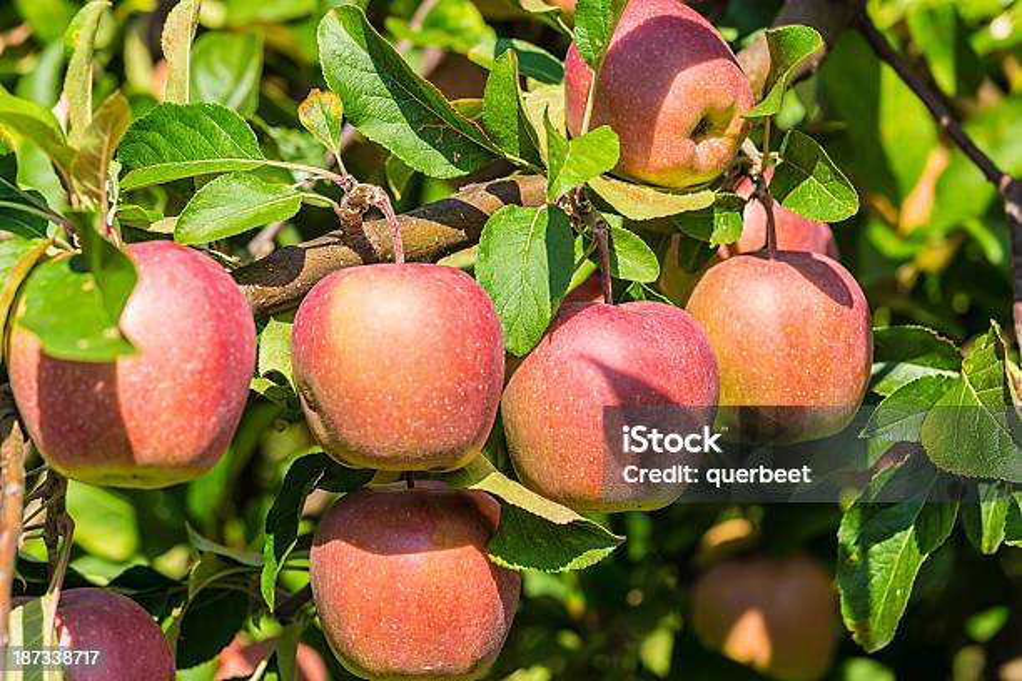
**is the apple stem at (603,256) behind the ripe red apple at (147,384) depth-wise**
Yep.

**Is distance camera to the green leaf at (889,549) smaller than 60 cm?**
Nope.

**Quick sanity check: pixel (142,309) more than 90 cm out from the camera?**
Nope.

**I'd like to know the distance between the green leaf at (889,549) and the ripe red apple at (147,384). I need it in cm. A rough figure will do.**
32 cm.

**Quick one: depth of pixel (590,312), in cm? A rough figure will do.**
78 cm.

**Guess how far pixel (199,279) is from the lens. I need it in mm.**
698 mm.

